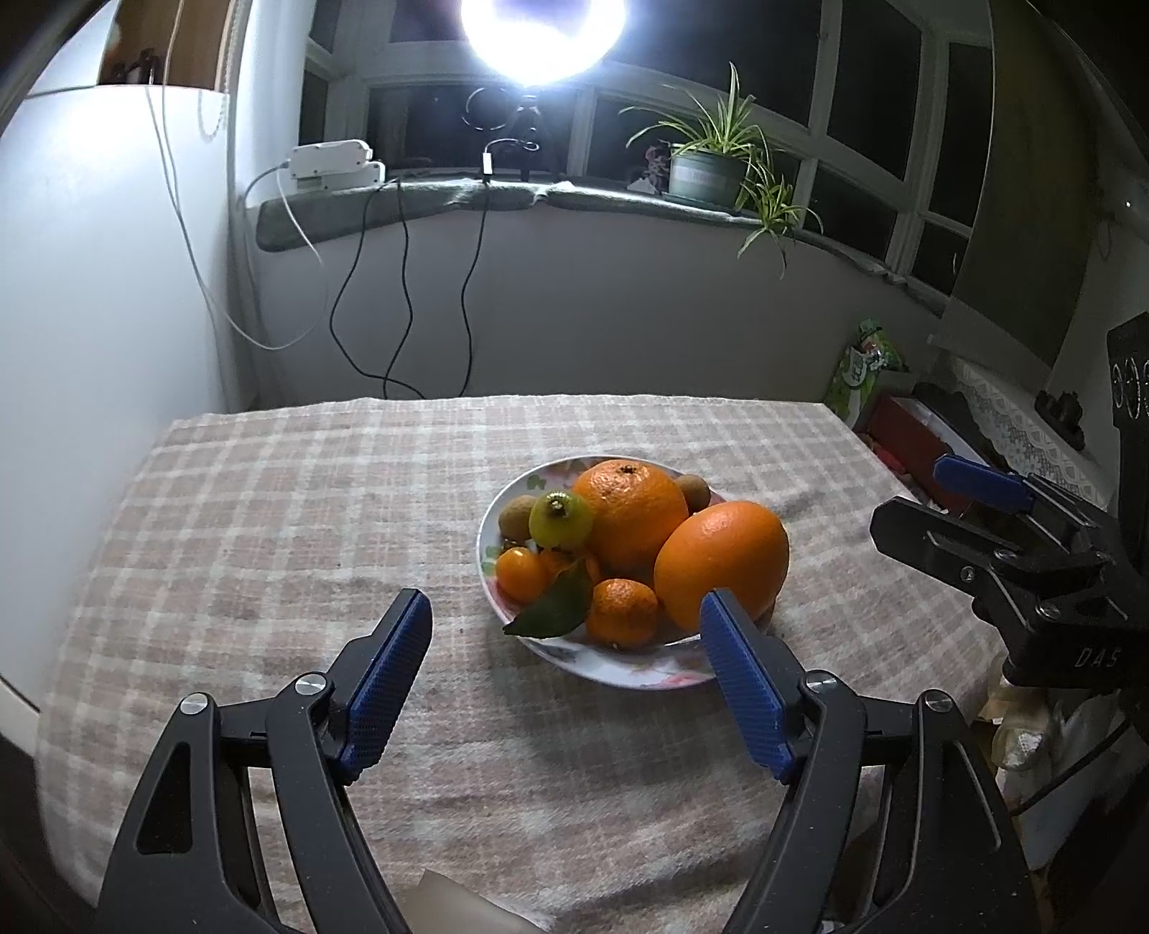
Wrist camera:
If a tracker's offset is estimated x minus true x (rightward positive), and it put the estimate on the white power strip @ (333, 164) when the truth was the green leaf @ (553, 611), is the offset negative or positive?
Negative.
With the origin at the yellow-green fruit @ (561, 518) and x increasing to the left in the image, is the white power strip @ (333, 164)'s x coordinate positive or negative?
Positive.
